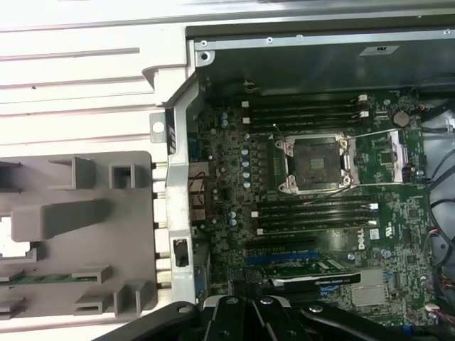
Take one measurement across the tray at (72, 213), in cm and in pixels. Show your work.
Physical size: about 19.3 cm
Opposite edges: (75, 155), (78, 314)
Size in the image = sqrt((78 - 75)^2 + (314 - 155)^2) = 159 px
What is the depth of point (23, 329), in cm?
36.3
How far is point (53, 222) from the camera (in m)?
0.240
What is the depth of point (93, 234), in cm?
36.3
